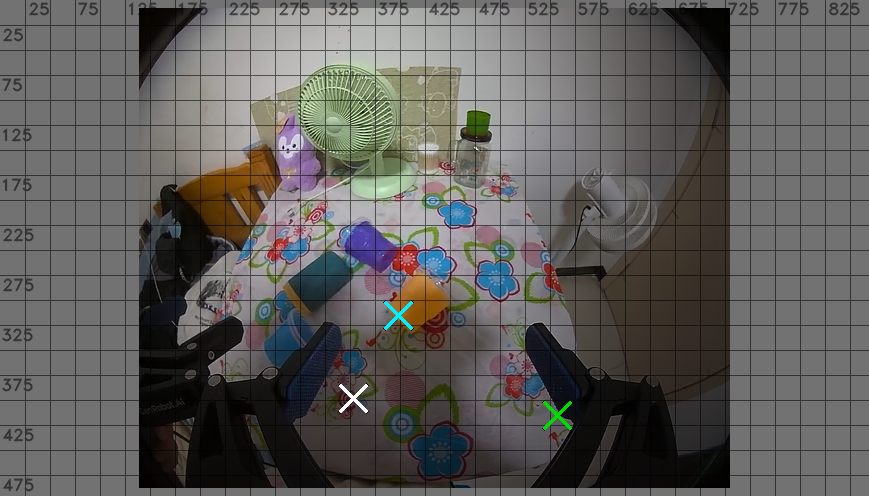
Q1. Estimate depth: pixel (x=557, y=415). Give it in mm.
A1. around 245 mm

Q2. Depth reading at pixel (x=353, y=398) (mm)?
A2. around 268 mm

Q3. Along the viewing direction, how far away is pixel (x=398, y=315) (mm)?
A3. around 296 mm

